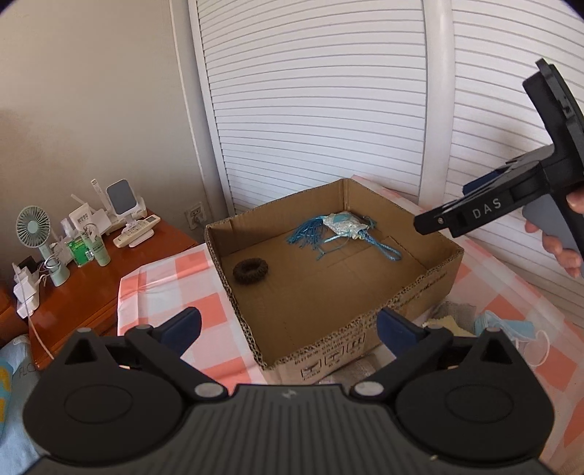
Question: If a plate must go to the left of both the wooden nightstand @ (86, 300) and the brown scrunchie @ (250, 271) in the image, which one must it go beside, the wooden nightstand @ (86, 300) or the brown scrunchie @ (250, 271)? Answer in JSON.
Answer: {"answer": "the wooden nightstand"}

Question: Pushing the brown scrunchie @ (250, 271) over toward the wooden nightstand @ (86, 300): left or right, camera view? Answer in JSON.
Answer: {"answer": "left"}

